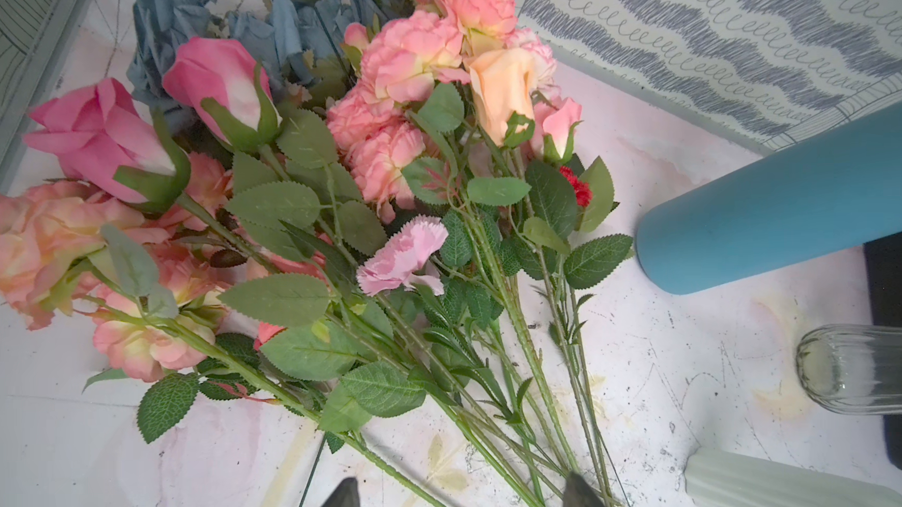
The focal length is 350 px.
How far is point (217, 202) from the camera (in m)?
0.219
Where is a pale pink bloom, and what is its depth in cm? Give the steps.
Pixel: (98, 136)
Edges: (64, 172), (142, 120)
Span in the image = √((142 − 64)² + (172 − 120)²) = 94 px
Real span ≈ 4.3 cm
Depth = focal length × real span / span in the image = 350 × 4.3 / 94 = 16.0 cm
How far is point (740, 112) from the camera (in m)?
0.475
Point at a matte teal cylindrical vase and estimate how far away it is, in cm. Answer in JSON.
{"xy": [874, 177], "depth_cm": 21.9}
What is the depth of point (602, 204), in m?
0.332
